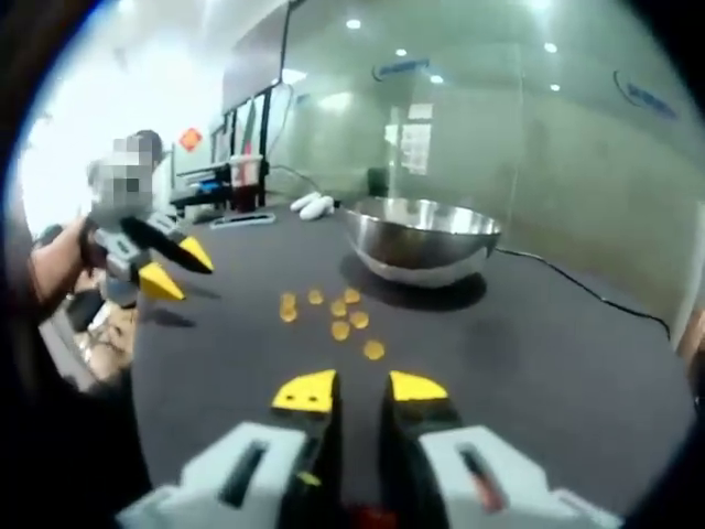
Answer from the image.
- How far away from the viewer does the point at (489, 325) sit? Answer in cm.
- 21.4 cm
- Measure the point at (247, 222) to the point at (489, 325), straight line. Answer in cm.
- 52.4 cm
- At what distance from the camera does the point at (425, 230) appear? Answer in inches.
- 7.3 in
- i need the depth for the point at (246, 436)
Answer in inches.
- 1.9 in
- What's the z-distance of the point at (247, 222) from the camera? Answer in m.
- 0.496 m
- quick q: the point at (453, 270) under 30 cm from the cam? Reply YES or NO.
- YES
